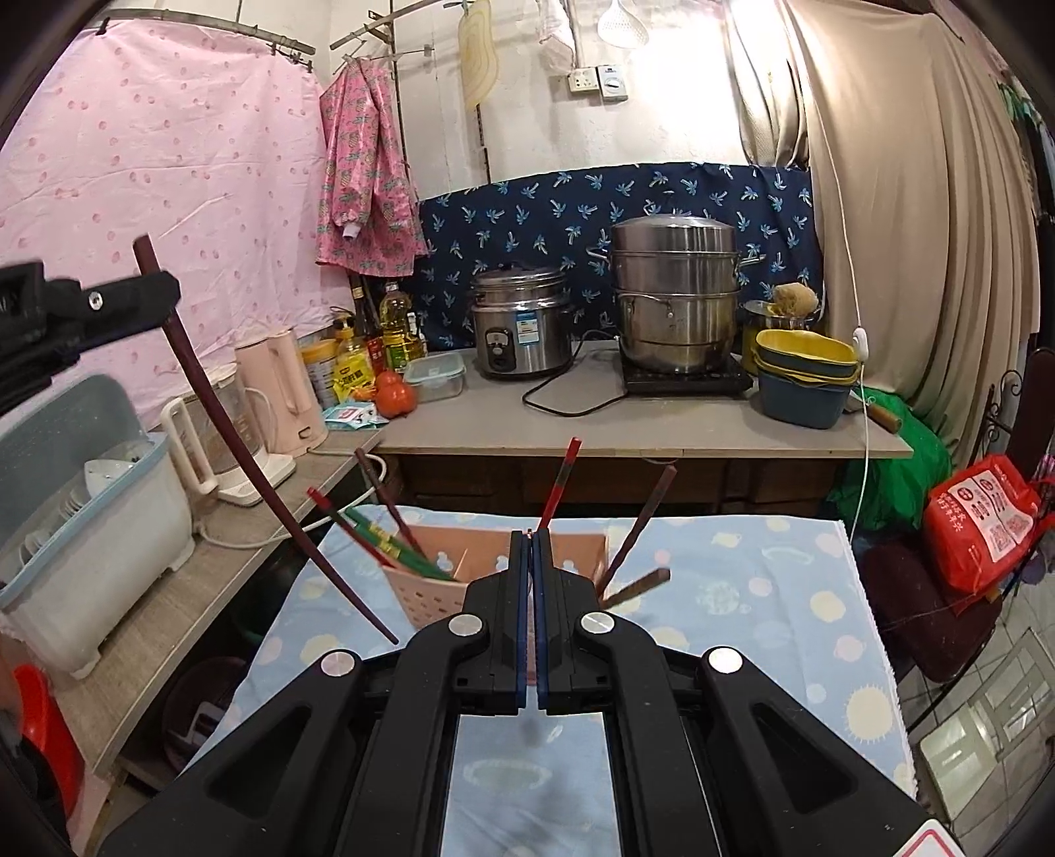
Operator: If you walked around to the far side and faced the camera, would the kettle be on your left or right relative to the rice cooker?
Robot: right
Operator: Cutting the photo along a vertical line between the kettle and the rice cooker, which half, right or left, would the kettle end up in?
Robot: left
